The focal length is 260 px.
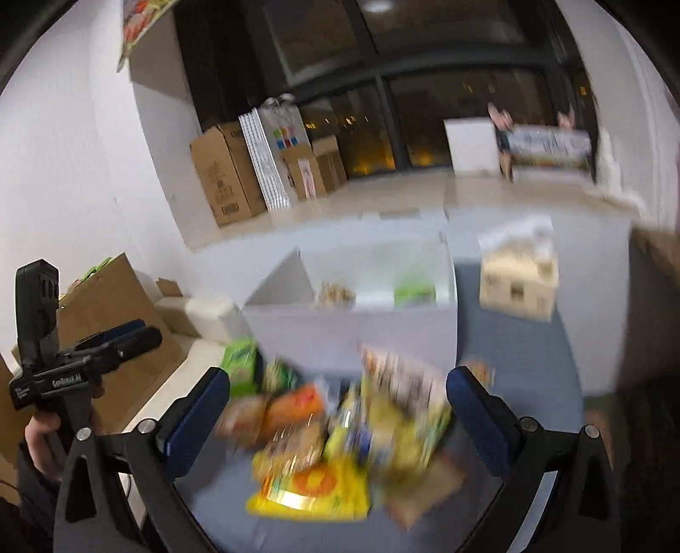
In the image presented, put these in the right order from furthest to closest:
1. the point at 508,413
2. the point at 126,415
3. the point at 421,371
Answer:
the point at 126,415 → the point at 421,371 → the point at 508,413

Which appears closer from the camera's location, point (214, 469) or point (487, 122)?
point (214, 469)

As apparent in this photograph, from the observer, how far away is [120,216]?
1021 mm

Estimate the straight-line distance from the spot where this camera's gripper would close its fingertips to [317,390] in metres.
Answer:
0.226

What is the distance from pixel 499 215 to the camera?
0.423m

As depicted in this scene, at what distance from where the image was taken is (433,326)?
26.8 centimetres

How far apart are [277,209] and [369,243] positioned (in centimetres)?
59.6

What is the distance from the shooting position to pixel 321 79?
80.7 cm

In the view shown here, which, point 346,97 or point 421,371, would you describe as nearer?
point 421,371

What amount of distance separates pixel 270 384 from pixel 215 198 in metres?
0.875

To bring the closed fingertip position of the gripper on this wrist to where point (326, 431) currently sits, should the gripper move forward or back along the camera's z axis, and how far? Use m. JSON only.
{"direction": "forward", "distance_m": 0.133}

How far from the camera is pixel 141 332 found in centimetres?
15.9

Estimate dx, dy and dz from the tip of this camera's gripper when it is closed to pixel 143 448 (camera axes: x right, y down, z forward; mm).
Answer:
(-58, 9, -78)

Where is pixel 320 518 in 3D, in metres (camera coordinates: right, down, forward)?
(-0.014, 0.219, 0.185)

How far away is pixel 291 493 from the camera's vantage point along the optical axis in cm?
20.7

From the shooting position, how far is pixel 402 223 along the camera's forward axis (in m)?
0.525

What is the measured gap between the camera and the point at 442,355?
290 mm

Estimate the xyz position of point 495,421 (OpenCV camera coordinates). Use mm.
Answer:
(53, 42, 68)

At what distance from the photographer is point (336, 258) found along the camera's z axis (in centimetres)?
49.2

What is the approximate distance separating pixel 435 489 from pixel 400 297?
1.104 feet

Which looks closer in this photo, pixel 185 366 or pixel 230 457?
pixel 230 457

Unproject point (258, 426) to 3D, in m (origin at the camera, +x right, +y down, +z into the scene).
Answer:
(-0.094, 0.161, 0.280)

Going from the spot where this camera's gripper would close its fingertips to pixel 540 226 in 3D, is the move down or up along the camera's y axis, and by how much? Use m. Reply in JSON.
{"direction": "up", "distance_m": 0.135}

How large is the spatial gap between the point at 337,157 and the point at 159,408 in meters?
1.172

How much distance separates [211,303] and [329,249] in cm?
71.3

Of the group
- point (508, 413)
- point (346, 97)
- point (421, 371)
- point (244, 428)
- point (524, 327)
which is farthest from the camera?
point (346, 97)

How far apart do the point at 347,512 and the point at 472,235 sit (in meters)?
0.513
